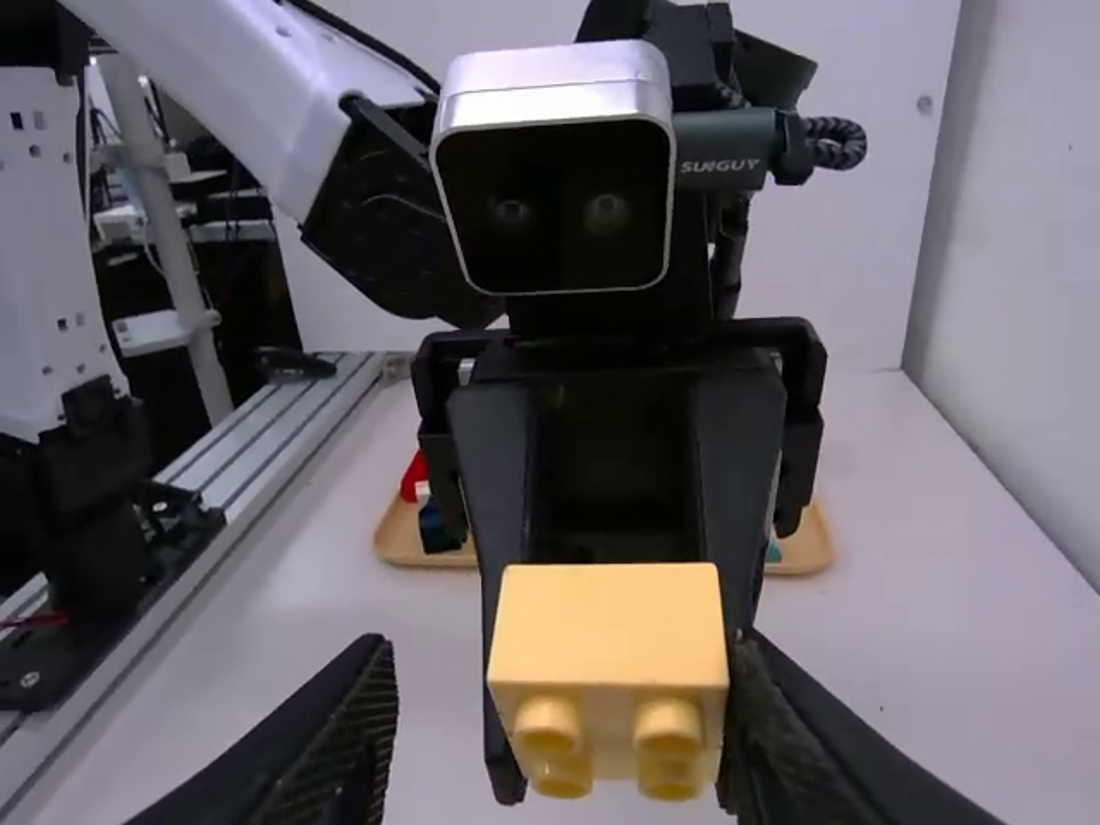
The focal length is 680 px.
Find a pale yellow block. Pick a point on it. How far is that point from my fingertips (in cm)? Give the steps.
Where the fingertips would meet: at (557, 667), depth ≈ 9.5 cm
Pale yellow block: at (609, 674), depth ≈ 8.6 cm
Forward = object depth - fingertip depth = 8.6 - 9.5 = -0.9 cm
Right of the fingertips ≈ 0.7 cm
Down from the fingertips ≈ -0.2 cm
Total distance = sqrt(forward^2 + right^2 + down^2) = sqrt((-0.9)^2 + 0.7^2 + (-0.2)^2) = 1.2 cm
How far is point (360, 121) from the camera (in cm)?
21.9
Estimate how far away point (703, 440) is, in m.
0.138
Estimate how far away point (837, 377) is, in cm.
83.5
